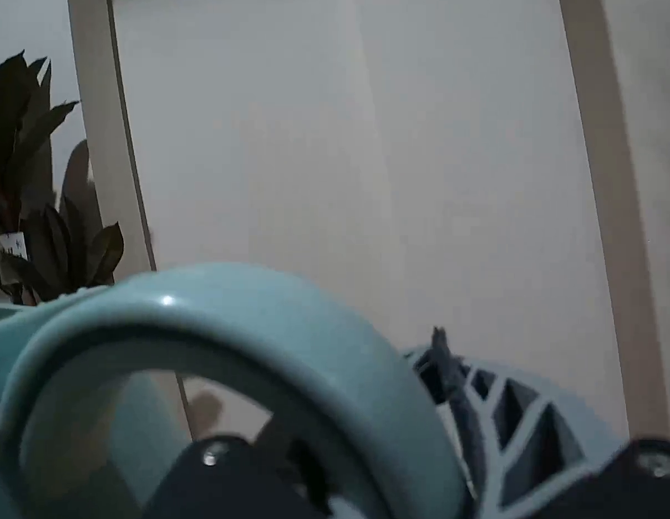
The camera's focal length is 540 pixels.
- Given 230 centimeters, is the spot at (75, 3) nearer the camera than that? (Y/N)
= Y
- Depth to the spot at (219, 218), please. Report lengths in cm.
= 165.5
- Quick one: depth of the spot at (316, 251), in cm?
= 158.9
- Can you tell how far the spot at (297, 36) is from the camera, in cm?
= 150.6
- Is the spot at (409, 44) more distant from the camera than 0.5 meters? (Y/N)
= Y
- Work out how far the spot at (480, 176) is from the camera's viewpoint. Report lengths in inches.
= 49.5
